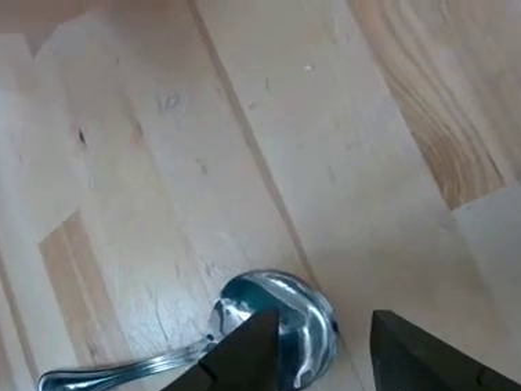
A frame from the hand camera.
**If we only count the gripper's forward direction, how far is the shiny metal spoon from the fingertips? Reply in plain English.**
26 mm from the fingertips.

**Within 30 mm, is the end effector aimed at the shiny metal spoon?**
yep

